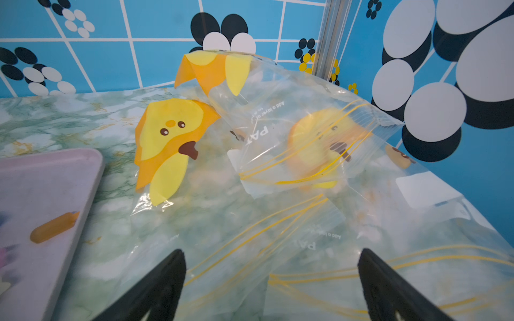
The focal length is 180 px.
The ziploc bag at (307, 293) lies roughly 0.083 meters from the fingertips.
